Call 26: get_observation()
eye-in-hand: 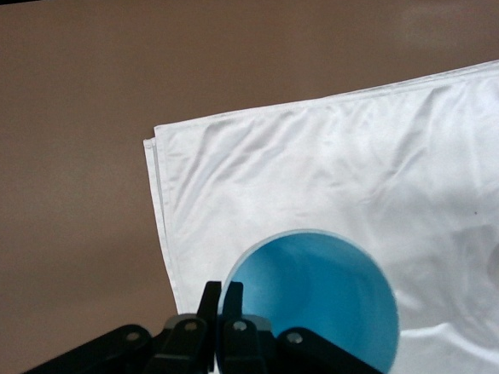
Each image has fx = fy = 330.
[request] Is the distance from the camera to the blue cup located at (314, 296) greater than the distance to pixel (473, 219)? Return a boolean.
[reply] False
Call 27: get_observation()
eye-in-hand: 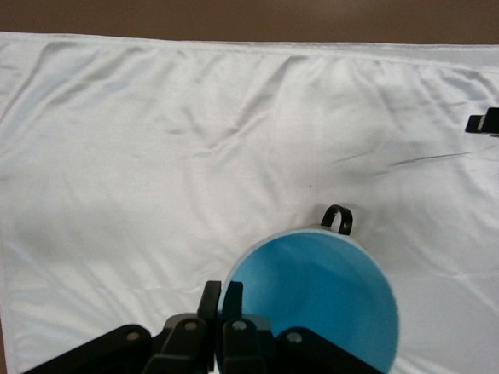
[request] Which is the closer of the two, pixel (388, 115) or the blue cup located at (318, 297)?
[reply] The blue cup located at (318, 297).
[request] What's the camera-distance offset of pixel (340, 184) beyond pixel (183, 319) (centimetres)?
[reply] 37.4 cm.
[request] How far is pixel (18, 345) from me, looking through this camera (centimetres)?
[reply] 45.1 cm.
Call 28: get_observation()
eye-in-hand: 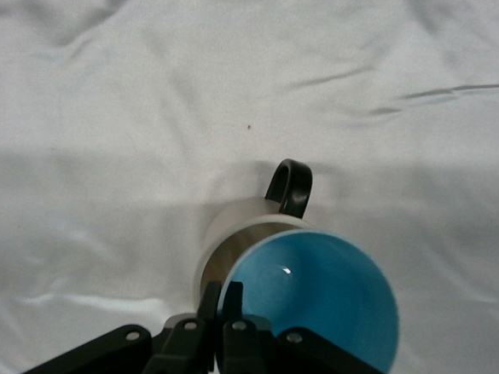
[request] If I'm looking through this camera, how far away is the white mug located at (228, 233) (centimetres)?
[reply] 19.9 cm.
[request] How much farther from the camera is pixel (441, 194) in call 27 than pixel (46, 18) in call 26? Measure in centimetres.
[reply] 9.6 cm.
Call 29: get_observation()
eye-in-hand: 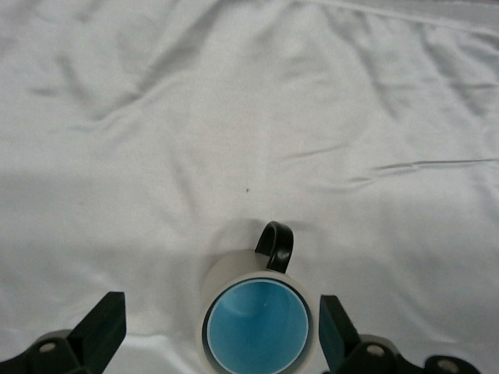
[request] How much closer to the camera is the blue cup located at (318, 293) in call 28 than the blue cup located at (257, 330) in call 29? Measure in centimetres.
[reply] 9.9 cm.
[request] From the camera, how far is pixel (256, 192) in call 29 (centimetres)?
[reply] 32.6 cm.
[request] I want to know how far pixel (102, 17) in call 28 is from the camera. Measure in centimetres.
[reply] 24.6 cm.
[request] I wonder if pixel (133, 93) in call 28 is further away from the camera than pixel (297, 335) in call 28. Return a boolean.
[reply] True
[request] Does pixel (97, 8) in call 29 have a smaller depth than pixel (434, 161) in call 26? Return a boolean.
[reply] True
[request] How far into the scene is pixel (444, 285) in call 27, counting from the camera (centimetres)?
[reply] 54.8 cm.
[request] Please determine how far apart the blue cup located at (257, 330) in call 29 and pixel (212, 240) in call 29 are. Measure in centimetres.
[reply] 9.2 cm.
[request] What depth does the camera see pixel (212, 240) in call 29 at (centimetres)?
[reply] 32.4 cm.
